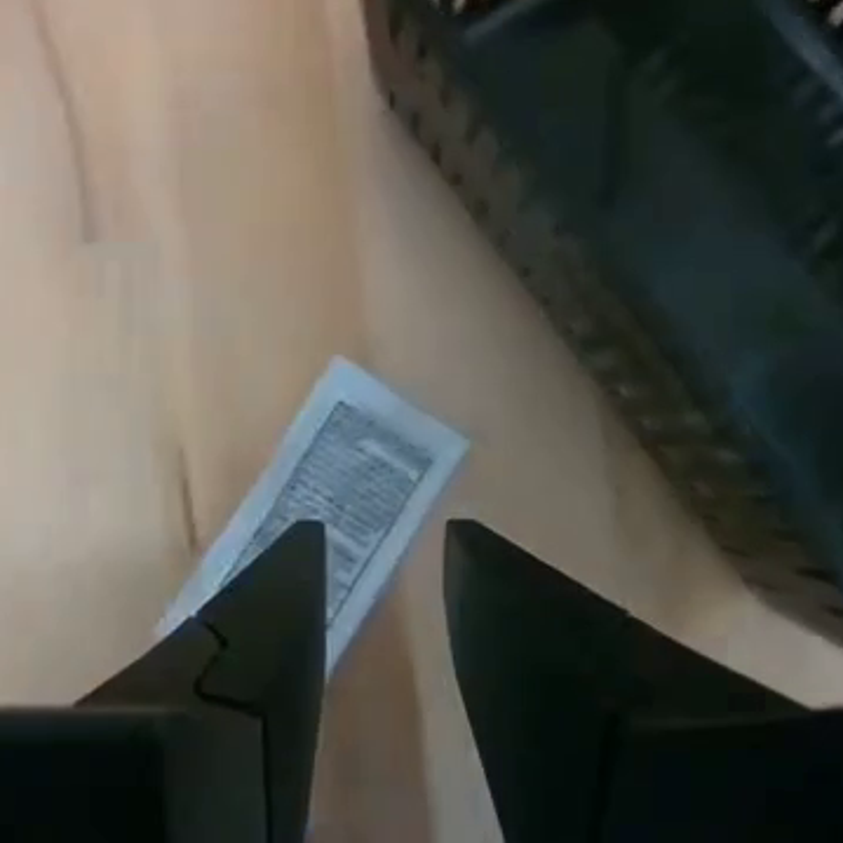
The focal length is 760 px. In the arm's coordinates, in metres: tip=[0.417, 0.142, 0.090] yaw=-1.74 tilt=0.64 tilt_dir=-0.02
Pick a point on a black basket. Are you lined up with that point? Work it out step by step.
Black basket: at (754, 177)
Spot straight below the gripper: (396, 581)
Error right in the picture ≈ 0.077 m
Error up in the picture ≈ 0.081 m
Picture right, in the arm's axes = (cos(yaw), sin(yaw)) = (cos(-1.74), sin(-1.74)) = (-0.168, -0.986)
Picture up, in the arm's axes = (-sin(yaw), cos(yaw)) = (0.986, -0.168)
Move = error right * picture right + error up * picture up = 0.077 * (-0.168, -0.986) + 0.081 * (0.986, -0.168) = (0.067, -0.090) m
Goal = tip + move = (0.417, 0.142) + (0.067, -0.090) = (0.484, 0.052) m
Length of the move = sqrt(0.067^2 + (-0.090)^2) = 0.112 m
Lined up (within 0.02 m)? 0.112 >= 0.02, so no
